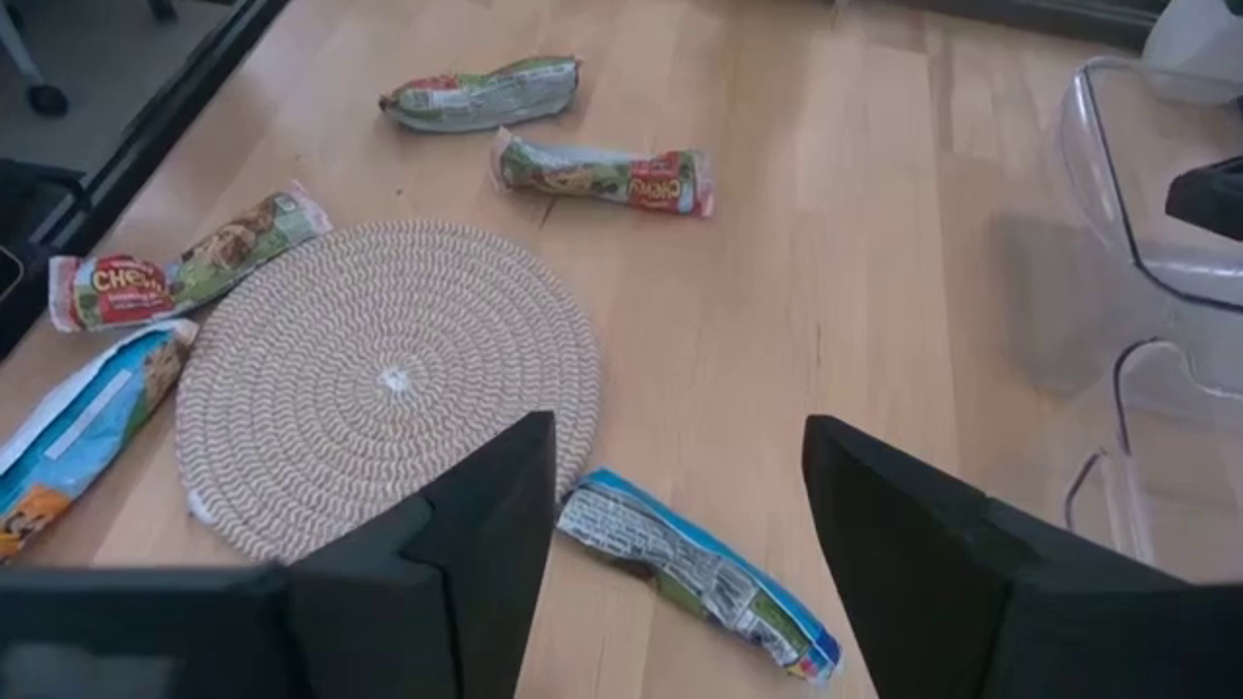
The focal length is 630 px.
The blue bar at x=702, y=579 vs the mat at x=389, y=379, which is nearer the lens? -> blue bar
Could you tell me how long the blue bar at x=702, y=579 is in the real world? Give it in cm. Digits only. -> 12.4
